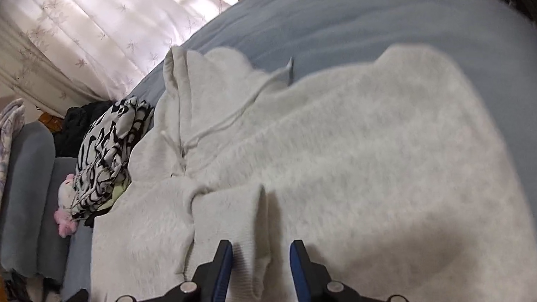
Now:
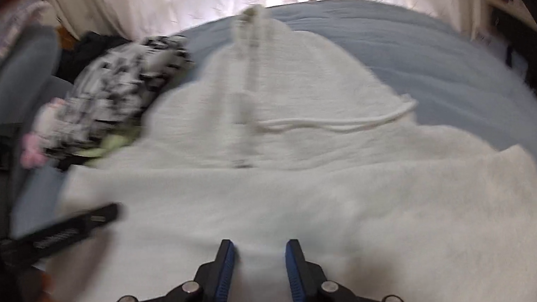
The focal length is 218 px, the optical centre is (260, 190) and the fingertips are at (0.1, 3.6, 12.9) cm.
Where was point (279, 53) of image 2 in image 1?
[193, 82]
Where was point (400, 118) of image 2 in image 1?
[258, 95]
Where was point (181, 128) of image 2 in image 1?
[144, 168]
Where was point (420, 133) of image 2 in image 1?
[272, 100]
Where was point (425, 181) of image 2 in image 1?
[275, 139]
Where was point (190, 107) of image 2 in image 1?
[147, 152]
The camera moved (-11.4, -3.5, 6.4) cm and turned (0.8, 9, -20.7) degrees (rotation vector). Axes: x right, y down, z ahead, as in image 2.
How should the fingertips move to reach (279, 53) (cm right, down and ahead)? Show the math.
Match in image 1: (193, 82)
Lens distortion: too large to triangulate
Depth by eye ≈ 24.3 cm
Right of the camera ≈ 2.4 cm
Down from the camera ≈ -18.0 cm
From the fingertips = (right, down, depth) - fingertips = (2.4, -18.0, 24.3) - (0.1, 3.6, 12.9) = (2.3, -21.6, 11.4) cm
Between the fingers? no
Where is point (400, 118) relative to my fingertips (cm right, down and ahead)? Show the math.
Match in image 1: (258, 95)
Lens distortion: too large to triangulate
Depth by eye ≈ 14.4 cm
Right of the camera ≈ 11.4 cm
Down from the camera ≈ -5.9 cm
From the fingertips = (right, down, depth) - fingertips = (11.4, -5.9, 14.4) - (0.1, 3.6, 12.9) = (11.3, -9.5, 1.5) cm
Between the fingers? no
